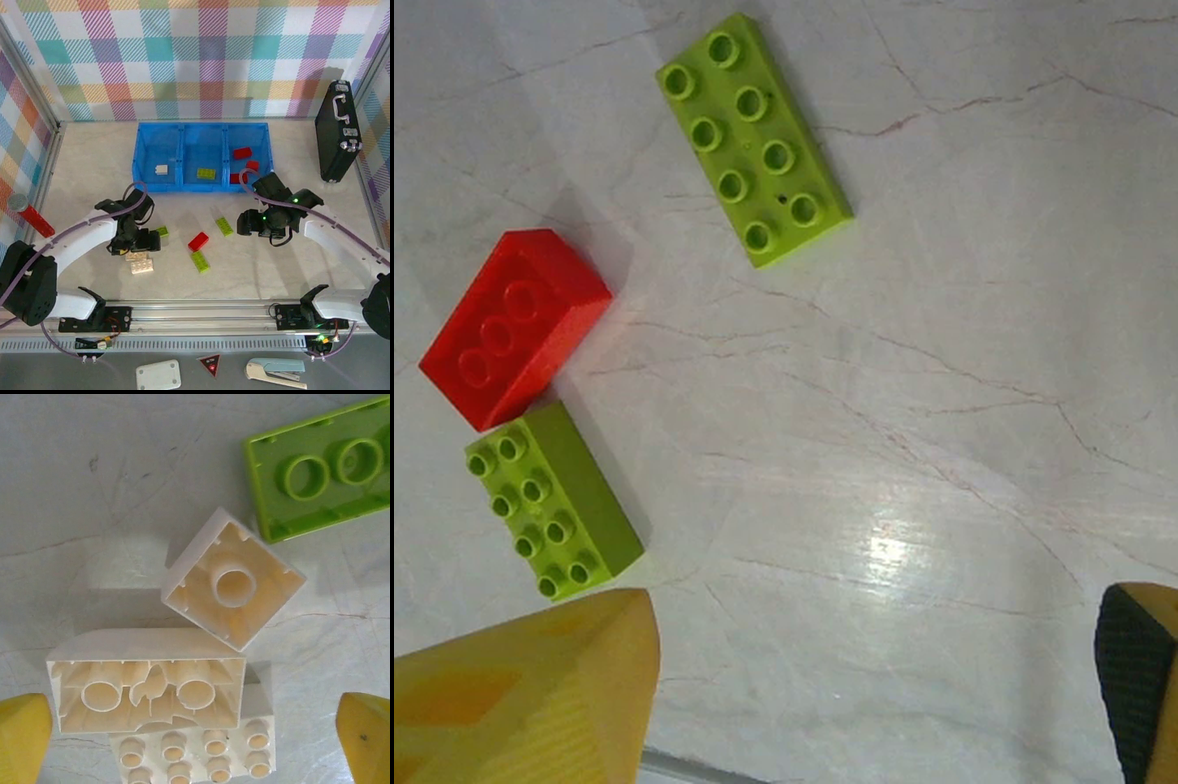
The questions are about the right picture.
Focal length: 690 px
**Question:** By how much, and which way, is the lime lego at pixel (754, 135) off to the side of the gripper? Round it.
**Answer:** Left: 3 cm.

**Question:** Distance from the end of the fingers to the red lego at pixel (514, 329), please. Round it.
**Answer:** Approx. 17 cm.

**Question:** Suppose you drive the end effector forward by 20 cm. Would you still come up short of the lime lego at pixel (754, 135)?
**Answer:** No.

